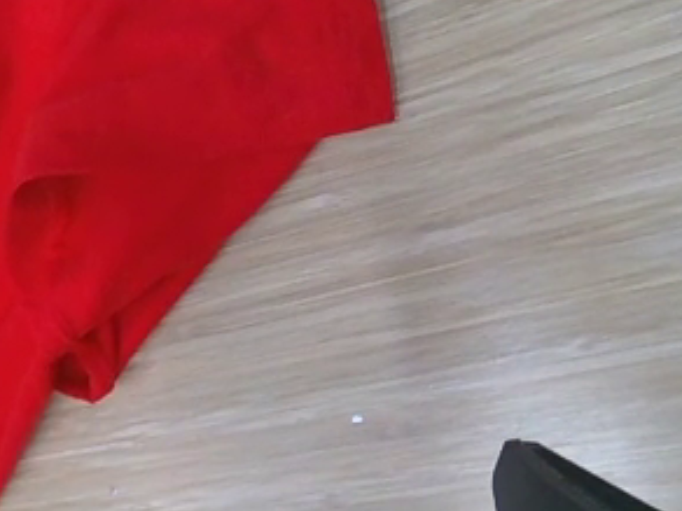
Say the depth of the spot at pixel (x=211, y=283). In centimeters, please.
approximately 34.9 centimeters

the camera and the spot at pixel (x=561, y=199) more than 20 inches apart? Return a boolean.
false

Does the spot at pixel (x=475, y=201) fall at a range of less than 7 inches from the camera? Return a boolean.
false

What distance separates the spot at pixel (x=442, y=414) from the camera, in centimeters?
approximately 32.3 centimeters

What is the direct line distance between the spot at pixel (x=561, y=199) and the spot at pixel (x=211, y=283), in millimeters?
approximately 131 millimeters

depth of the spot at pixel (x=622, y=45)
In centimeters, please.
approximately 30.1 centimeters

